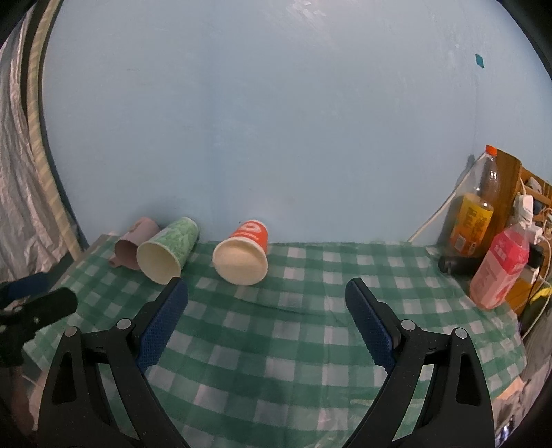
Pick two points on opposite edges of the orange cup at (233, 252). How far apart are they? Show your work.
True size ≈ 8.4 cm
Edge pixels: (212, 253), (266, 252)
Apparent size = √((266 − 212)² + (253 − 252)²) = 54 px
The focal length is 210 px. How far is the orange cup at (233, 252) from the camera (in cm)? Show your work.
Distance = focal length × true size / apparent size = 210 × 8.4 / 54 = 32.7 cm
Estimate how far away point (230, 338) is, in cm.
24.9
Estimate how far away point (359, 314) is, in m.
0.090
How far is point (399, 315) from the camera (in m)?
0.259
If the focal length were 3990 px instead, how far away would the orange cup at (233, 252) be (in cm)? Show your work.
Distance = focal length × true size / apparent size = 3990 × 8.4 / 54 = 620.7 cm
